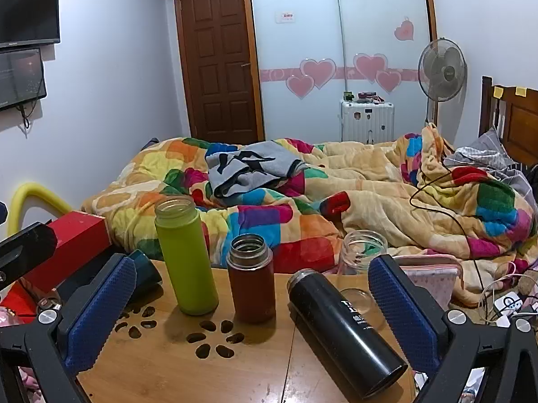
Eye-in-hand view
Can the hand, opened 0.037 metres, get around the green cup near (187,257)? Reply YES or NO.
NO

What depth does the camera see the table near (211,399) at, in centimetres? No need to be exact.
25 centimetres

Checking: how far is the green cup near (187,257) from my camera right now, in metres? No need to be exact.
0.35 metres

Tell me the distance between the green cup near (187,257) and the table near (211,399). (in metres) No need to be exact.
0.19 metres

